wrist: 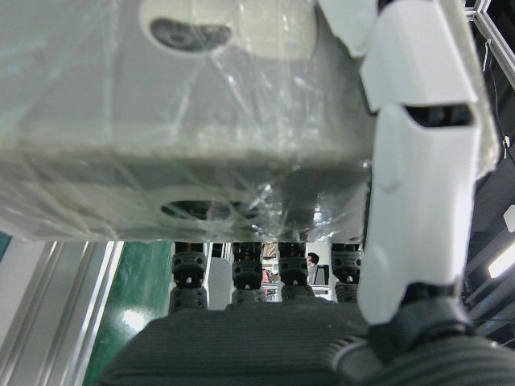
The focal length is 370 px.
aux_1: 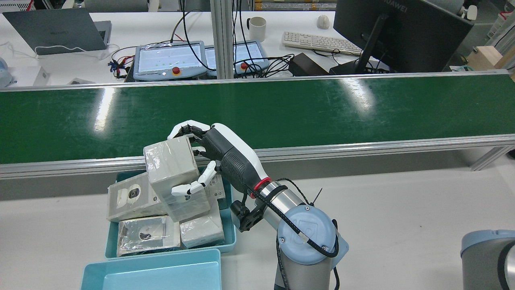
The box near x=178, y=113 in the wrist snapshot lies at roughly 9.0 centimetres from the camera.
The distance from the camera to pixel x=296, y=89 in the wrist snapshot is 9.3 centimetres.
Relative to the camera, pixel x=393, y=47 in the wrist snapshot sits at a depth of 7.5 centimetres.
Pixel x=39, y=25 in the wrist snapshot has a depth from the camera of 9.4 centimetres.
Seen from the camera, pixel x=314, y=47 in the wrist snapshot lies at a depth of 9.5 centimetres.
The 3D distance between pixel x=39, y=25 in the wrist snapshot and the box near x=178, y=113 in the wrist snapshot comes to 4.3 centimetres.
